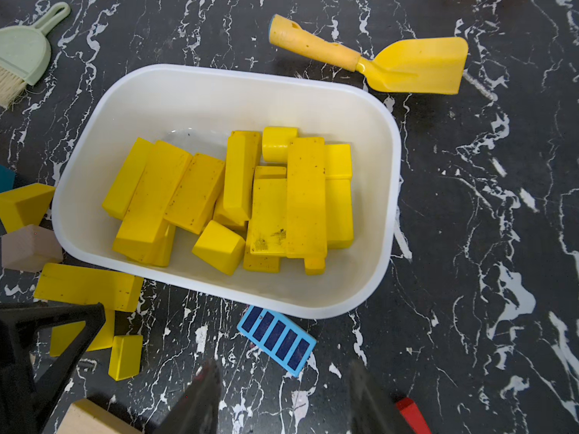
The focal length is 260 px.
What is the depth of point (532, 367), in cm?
19.0
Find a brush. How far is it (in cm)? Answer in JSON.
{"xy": [17, 49], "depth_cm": 32.9}
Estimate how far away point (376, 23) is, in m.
0.300
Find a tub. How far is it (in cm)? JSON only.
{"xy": [231, 74], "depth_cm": 21.1}
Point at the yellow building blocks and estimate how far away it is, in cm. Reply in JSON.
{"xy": [305, 193], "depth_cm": 19.6}
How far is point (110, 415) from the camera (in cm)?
20.1
